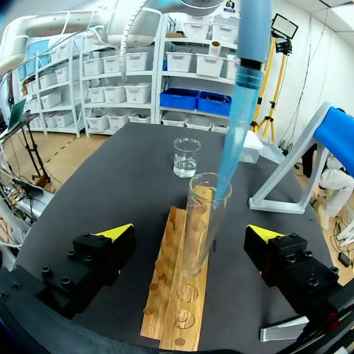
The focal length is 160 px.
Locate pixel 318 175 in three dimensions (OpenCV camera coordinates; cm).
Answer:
(30.1, 0.1, 22.9)

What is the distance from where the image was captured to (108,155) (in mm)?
457

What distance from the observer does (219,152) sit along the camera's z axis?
504 mm

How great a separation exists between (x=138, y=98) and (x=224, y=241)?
73.16 inches

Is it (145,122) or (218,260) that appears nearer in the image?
(218,260)

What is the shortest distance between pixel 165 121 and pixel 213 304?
190.9cm

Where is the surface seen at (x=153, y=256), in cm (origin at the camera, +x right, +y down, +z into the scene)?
(-4.1, 13.3, 23.6)

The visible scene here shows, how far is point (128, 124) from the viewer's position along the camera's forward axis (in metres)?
0.66

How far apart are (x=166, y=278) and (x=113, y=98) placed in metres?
2.10

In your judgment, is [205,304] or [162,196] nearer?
[205,304]

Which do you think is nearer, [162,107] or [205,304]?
[205,304]

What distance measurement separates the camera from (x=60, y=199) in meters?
0.30

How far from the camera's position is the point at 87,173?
0.38 m

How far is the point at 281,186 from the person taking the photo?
0.38m

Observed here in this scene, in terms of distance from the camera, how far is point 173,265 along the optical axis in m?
0.21

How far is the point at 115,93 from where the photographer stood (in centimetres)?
167.1

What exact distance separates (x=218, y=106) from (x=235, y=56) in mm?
611

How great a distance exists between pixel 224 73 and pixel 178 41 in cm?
64.4

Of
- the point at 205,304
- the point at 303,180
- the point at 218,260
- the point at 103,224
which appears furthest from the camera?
the point at 303,180

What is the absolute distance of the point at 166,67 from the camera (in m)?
1.51

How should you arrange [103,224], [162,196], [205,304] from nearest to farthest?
1. [205,304]
2. [103,224]
3. [162,196]

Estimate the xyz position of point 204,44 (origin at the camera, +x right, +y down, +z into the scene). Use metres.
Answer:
(0.249, -1.420, 1.192)

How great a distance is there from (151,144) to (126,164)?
0.422 ft
